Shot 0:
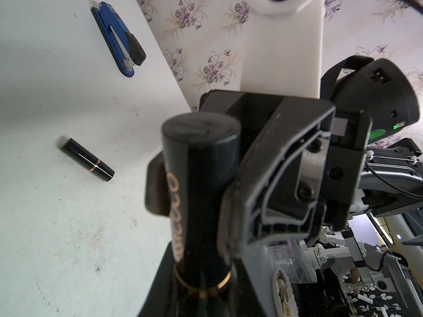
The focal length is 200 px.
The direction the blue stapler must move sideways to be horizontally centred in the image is right.
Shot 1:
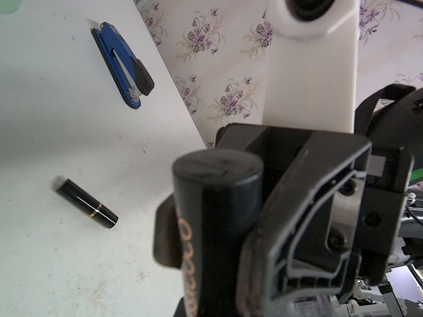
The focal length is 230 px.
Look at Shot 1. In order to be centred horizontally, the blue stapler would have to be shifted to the right.
